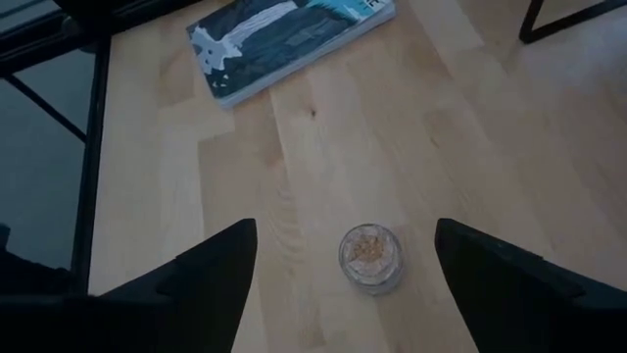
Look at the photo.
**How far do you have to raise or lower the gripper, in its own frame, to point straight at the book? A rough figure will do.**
up by 8 centimetres

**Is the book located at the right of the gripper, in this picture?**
nope

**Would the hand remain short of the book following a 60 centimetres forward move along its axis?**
nope

